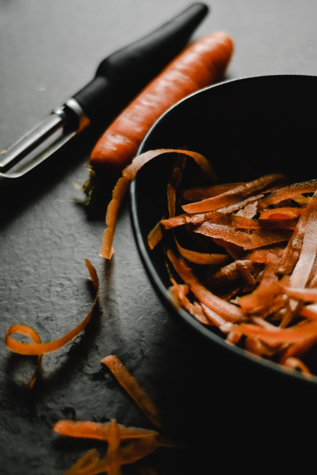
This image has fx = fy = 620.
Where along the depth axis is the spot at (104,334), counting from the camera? About 36.0 centimeters.
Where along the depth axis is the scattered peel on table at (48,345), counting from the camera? About 34.1 centimeters.
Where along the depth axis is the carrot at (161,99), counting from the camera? About 43.6 centimeters.
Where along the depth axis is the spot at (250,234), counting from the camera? About 34.0 centimeters.
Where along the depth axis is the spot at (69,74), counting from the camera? About 48.9 centimeters.
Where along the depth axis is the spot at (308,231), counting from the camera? About 33.3 centimeters.
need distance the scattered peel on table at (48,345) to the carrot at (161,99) About 19.5 centimeters.
